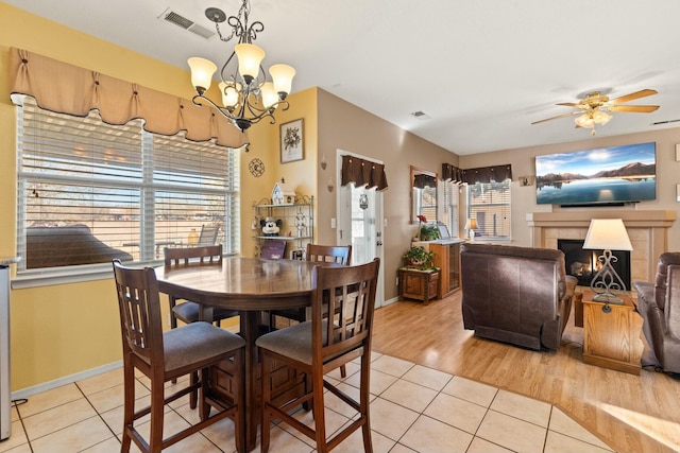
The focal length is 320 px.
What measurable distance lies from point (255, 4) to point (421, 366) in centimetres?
305

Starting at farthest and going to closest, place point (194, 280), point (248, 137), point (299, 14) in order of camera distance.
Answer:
point (248, 137)
point (299, 14)
point (194, 280)

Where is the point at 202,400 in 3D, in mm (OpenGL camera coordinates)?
(-825, -1045, -1925)

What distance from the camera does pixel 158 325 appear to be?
141cm

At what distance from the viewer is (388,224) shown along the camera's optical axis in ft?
15.6

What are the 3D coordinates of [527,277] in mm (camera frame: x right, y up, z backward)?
(1682, -458, -2879)

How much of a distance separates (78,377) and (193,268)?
4.58 feet

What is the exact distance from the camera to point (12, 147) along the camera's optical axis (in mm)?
2277

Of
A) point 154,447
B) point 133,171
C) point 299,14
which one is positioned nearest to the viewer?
point 154,447

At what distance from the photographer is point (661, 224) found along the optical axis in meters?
5.12

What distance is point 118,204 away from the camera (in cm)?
280

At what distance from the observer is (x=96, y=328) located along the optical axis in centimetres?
263

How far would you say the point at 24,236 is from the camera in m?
2.35

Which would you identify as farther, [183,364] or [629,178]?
[629,178]

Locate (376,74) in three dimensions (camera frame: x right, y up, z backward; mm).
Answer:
(378, 1566, -3307)

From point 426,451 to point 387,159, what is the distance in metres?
3.77

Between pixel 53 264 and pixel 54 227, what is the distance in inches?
11.3

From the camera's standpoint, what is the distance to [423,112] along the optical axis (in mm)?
4426

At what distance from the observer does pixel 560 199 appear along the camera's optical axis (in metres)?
6.06

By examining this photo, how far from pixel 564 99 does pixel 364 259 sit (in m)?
3.18

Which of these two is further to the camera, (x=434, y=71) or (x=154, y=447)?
(x=434, y=71)

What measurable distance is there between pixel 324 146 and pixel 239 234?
4.63ft

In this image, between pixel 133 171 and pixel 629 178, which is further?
pixel 629 178
